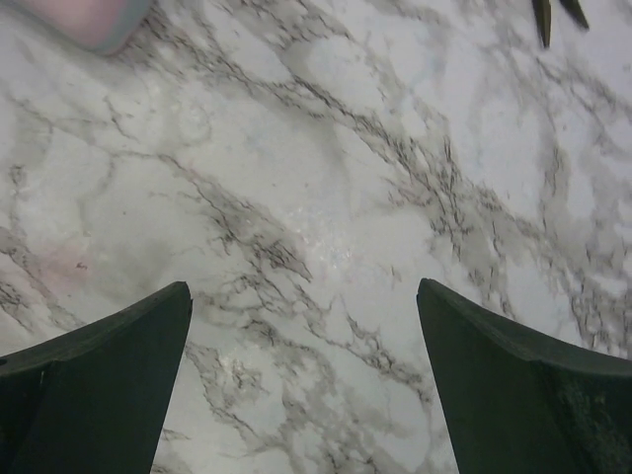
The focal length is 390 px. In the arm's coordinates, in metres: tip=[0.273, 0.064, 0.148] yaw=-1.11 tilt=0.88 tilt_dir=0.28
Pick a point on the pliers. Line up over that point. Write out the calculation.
Pliers: pixel (544, 18)
Going straight down, the gripper lands at: (269, 265)
Error right in the image: about 0.226 m
Error up in the image: about 0.199 m
Image right, in the arm's axes = (cos(yaw), sin(yaw)) = (cos(-1.11), sin(-1.11)) = (0.445, -0.896)
Image up, in the arm's axes = (-sin(yaw), cos(yaw)) = (0.896, 0.445)
Move = error right * image right + error up * image up = 0.226 * (0.445, -0.896) + 0.199 * (0.896, 0.445) = (0.279, -0.114) m
New position = tip + move = (0.273, 0.064) + (0.279, -0.114) = (0.552, -0.050) m
Length of the move = sqrt(0.279^2 + (-0.114)^2) = 0.301 m
Lined up already (within 0.02 m)? 0.301 >= 0.02, so no
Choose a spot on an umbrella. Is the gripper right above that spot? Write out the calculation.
Umbrella: pixel (87, 20)
Going straight down, the gripper lands at: (269, 265)
Error right in the image: about -0.104 m
Error up in the image: about 0.140 m
Image right, in the arm's axes = (cos(yaw), sin(yaw)) = (cos(-1.11), sin(-1.11)) = (0.445, -0.896)
Image up, in the arm's axes = (-sin(yaw), cos(yaw)) = (0.896, 0.445)
Move = error right * image right + error up * image up = -0.104 * (0.445, -0.896) + 0.140 * (0.896, 0.445) = (0.079, 0.155) m
New position = tip + move = (0.273, 0.064) + (0.079, 0.155) = (0.352, 0.219) m
Length of the move = sqrt(0.079^2 + 0.155^2) = 0.174 m
Lined up (within 0.02 m)? 0.174 >= 0.02, so no
